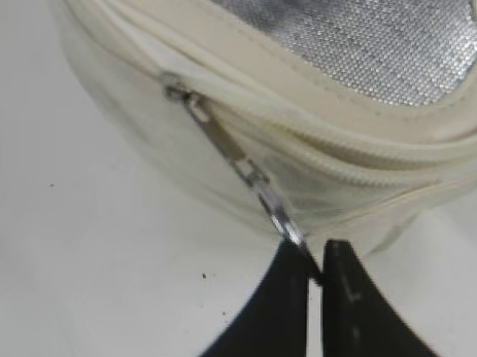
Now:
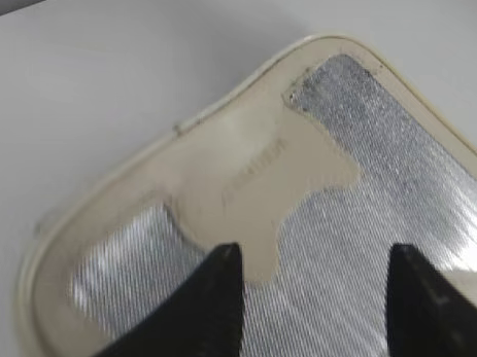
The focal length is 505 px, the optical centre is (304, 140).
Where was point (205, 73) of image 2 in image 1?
out of view
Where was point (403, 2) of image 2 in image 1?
out of view
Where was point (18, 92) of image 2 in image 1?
out of view
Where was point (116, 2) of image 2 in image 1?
out of view
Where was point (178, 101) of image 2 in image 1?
out of view
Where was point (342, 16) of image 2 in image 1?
out of view
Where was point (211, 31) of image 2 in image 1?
out of view
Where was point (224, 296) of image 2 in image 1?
on the gripper
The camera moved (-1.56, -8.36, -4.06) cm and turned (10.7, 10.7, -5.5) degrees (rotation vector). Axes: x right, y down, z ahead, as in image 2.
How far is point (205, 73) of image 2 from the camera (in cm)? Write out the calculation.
In image 1: out of view, so can't triangulate
Depth by eye: about 42.6 cm
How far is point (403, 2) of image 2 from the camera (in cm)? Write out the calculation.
In image 1: out of view, so can't triangulate
Depth by eye: about 54.7 cm
